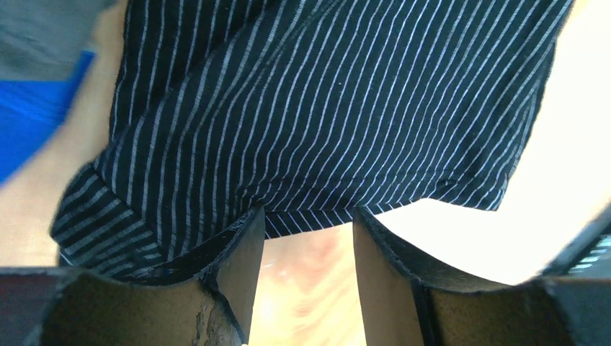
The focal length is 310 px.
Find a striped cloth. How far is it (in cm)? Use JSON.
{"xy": [308, 108], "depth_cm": 13.0}
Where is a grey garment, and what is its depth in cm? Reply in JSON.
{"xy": [45, 25], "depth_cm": 6.8}
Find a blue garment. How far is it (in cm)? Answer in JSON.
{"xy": [34, 101], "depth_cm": 10.2}
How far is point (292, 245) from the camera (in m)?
0.17
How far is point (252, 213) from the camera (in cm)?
12.9
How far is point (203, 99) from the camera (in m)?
0.12
